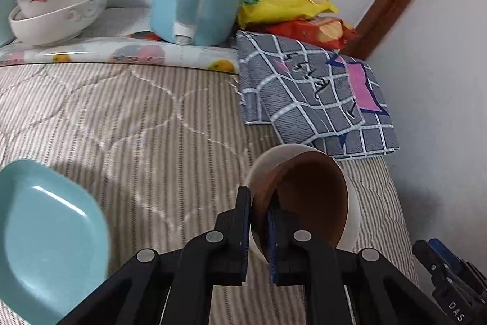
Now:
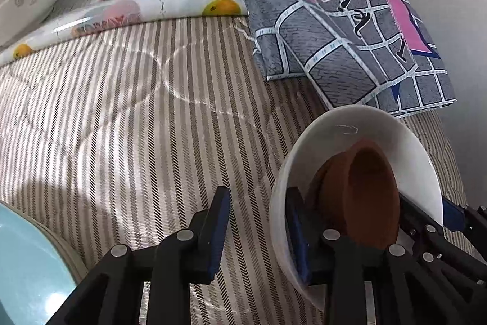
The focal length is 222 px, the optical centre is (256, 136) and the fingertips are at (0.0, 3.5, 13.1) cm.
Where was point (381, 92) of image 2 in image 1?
[321, 139]
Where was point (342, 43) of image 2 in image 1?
[297, 105]
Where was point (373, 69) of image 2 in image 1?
[318, 123]
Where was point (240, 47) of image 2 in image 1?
[231, 97]
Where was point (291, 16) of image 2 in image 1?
[267, 83]
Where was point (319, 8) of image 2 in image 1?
[289, 77]
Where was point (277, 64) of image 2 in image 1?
[254, 114]
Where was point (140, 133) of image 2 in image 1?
[158, 147]
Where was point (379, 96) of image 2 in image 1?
[325, 142]
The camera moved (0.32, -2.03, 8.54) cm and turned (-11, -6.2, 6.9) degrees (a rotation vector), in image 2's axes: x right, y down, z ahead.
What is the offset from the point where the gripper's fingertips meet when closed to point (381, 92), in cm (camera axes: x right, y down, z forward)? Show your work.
Match in image 1: (321, 139)
Lens distortion: too large to triangulate
Estimated depth ≈ 20.0 cm
Right of the camera ≈ 13.0 cm
Down from the camera ≈ -4.6 cm
Offset = (right, down, depth) - fingertips = (13.0, -4.6, 20.0) - (0.0, 3.5, 13.1) = (13.0, -8.1, 6.9) cm
Between the fingers? no
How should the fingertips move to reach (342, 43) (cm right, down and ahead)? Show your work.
Match in image 1: (297, 105)
Lens distortion: too large to triangulate
Estimated depth ≈ 13.4 cm
Right of the camera ≈ 5.9 cm
Down from the camera ≈ -6.4 cm
Offset = (right, down, depth) - fingertips = (5.9, -6.4, 13.4) - (0.0, 3.5, 13.1) = (5.9, -9.9, 0.3) cm
Between the fingers? no
